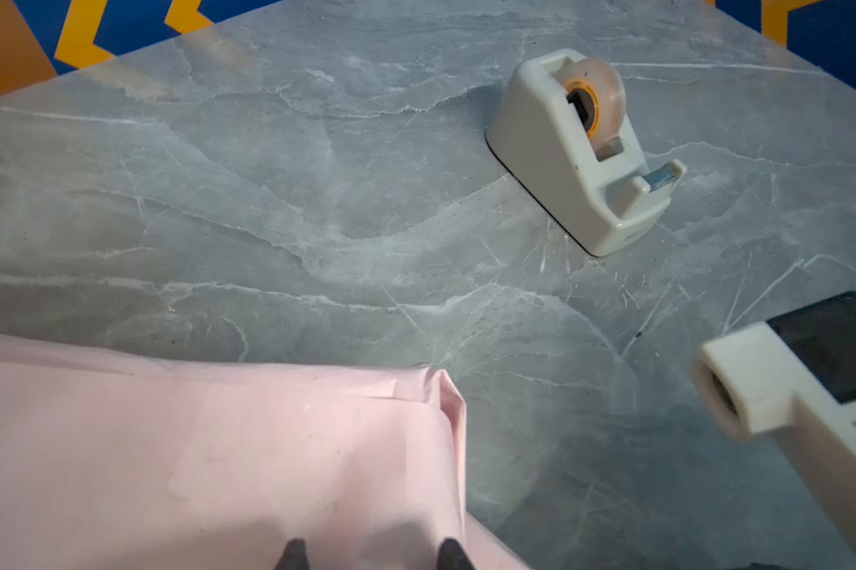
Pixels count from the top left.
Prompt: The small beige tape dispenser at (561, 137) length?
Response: Approximately 11.8 cm

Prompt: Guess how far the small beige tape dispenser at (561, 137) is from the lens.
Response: Approximately 22.9 cm

